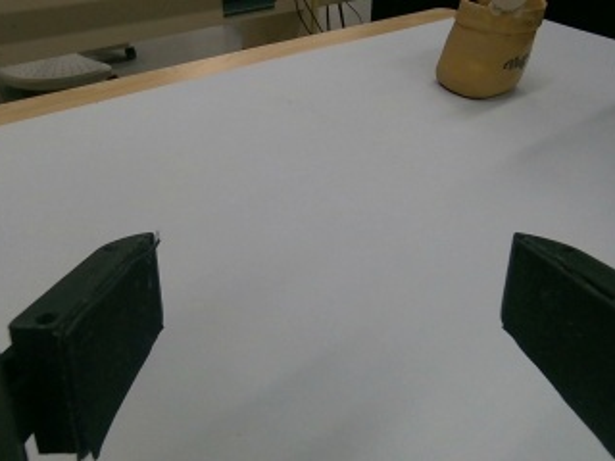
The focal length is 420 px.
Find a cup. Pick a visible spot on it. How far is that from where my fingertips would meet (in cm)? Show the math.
Where the fingertips would meet: pixel (324, 257), depth ~ 11.4 cm
Cup: pixel (489, 50), depth ~ 36.7 cm
Ahead = object depth - fingertip depth = 36.7 - 11.4 = 25.3 cm
Right of the fingertips ~ 16.8 cm
Down from the fingertips ~ -16.6 cm
Straight-line distance = sqrt(ahead**2 + right**2 + down**2) = sqrt(25.3**2 + 16.8**2 + (-16.6)**2) = 34.6 cm
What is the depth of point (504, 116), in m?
0.371
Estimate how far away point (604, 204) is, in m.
0.280
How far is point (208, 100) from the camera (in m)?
0.390
